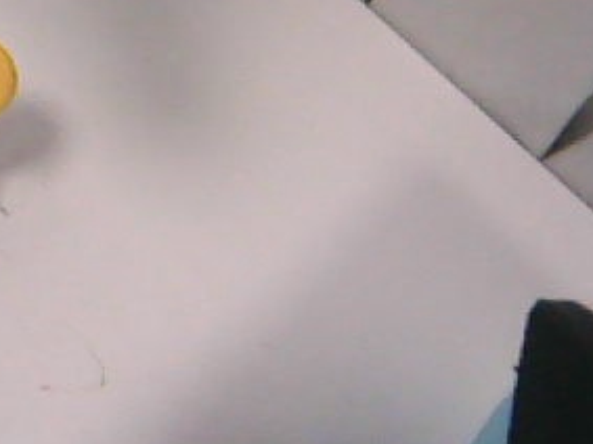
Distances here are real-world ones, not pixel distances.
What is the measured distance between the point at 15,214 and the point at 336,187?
0.159 metres

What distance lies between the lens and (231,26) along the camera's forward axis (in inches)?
20.54

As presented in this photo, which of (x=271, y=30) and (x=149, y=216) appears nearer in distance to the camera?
(x=149, y=216)

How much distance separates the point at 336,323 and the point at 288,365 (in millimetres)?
33

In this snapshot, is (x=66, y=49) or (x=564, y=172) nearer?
(x=66, y=49)

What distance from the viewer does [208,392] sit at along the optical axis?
0.426 meters

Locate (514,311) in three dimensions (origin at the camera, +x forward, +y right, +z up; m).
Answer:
(0.514, 0.104, -0.042)

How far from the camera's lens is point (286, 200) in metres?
0.487

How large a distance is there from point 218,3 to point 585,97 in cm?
19.0

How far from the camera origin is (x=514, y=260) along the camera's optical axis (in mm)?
530

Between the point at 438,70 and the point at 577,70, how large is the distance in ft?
0.271

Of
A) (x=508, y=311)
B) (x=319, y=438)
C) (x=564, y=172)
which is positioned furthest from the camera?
(x=564, y=172)

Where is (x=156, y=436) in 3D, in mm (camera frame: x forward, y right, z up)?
(408, -55, -84)

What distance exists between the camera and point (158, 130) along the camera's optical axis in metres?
0.473

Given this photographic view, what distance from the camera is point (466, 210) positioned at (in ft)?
1.744

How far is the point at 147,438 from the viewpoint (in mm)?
406

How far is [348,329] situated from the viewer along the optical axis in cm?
46.9

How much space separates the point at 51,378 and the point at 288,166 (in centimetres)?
15.9

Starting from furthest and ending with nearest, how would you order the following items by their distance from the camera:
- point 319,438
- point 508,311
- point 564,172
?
1. point 564,172
2. point 508,311
3. point 319,438

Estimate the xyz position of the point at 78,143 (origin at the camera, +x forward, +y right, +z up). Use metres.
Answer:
(0.451, -0.097, 0.035)

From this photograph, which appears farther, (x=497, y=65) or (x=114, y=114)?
(x=497, y=65)

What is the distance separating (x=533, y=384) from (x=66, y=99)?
0.373 metres

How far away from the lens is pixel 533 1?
0.498 metres
